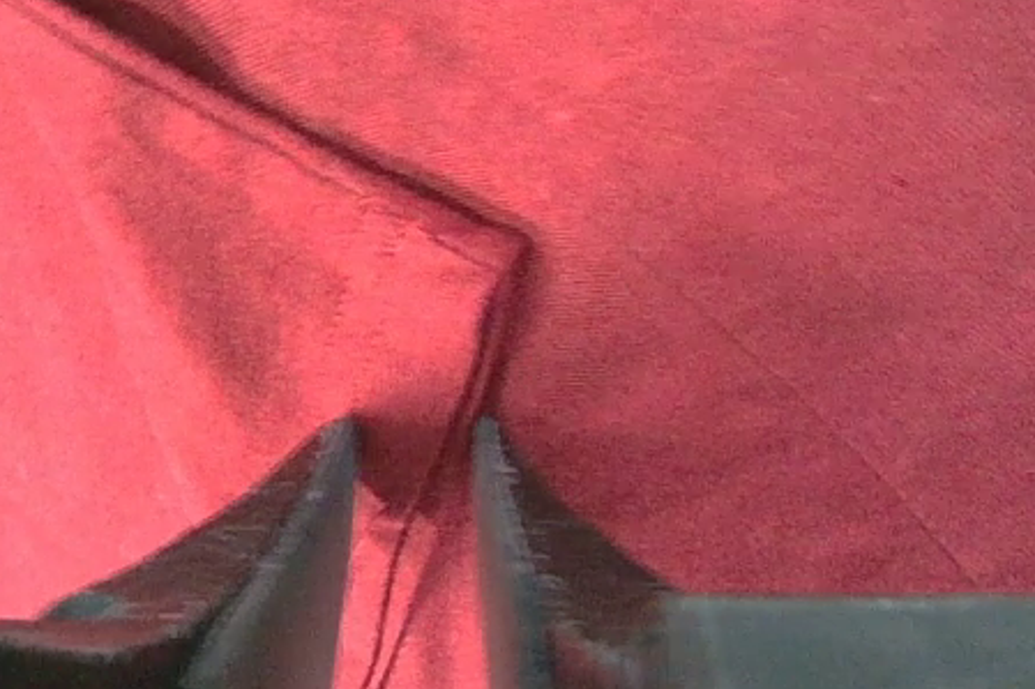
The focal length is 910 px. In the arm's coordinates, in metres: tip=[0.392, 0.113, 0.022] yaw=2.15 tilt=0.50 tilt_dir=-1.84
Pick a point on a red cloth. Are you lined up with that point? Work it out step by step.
Red cloth: pixel (699, 127)
Where the gripper would land: (412, 441)
Error right in the picture ≈ 0.039 m
Error up in the picture ≈ 0.057 m
Picture right, in the arm's axes = (cos(yaw), sin(yaw)) = (cos(2.15), sin(2.15)) = (-0.547, 0.837)
Picture up, in the arm's axes = (-sin(yaw), cos(yaw)) = (-0.837, -0.547)
Move = error right · picture right + error up · picture up = 0.039 · (-0.547, 0.837) + 0.057 · (-0.837, -0.547) = (-0.069, 0.001) m
New position = tip + move = (0.392, 0.113) + (-0.069, 0.001) = (0.323, 0.114) m
Length of the move = √((-0.069)² + 0.001²) = 0.069 m
Lined up (within 0.02 m)? 0.069 ≥ 0.02, so no
